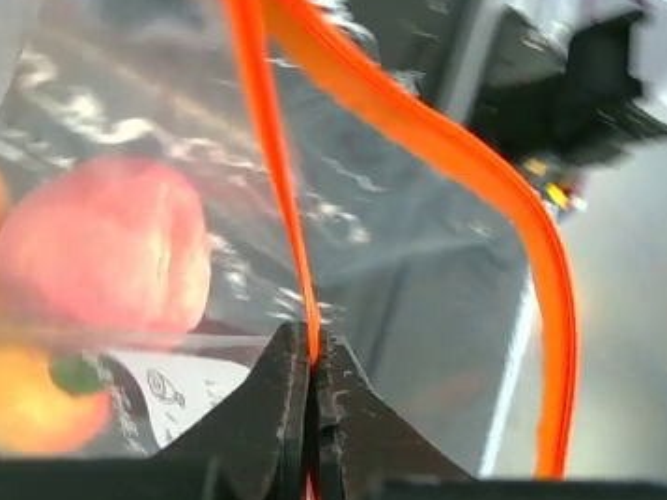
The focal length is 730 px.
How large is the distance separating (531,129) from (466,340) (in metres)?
0.16

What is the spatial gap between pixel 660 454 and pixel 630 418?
0.06 metres

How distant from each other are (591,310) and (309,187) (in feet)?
0.99

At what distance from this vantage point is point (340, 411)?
3.87 inches

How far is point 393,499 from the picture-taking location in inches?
1.55

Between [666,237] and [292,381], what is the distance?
685 millimetres

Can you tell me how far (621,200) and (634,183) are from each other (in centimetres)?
2.8

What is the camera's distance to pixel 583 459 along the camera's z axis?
2.016 ft

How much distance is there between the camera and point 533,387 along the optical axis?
22.92 inches

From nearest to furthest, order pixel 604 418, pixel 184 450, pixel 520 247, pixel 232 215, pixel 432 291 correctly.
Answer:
pixel 184 450, pixel 232 215, pixel 432 291, pixel 520 247, pixel 604 418

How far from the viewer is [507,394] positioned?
0.56 m

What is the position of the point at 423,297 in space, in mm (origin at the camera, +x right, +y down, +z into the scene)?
(64, 34, 521)

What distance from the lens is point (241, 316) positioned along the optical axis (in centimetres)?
44.2

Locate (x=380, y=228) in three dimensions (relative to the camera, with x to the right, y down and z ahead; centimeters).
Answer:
(3.2, -1.5, 50.8)

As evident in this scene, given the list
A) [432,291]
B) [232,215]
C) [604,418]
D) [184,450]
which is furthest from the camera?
[604,418]

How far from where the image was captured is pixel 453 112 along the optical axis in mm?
553

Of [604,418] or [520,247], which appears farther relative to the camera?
[604,418]

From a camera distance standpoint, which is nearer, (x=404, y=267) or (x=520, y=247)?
(x=404, y=267)

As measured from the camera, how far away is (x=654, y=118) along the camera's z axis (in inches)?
16.84

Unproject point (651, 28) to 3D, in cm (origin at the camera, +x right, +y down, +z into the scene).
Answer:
(18.6, -13.0, 42.7)

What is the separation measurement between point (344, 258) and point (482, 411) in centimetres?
16.5

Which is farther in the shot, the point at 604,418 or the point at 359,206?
the point at 604,418

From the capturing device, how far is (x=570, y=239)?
626 mm
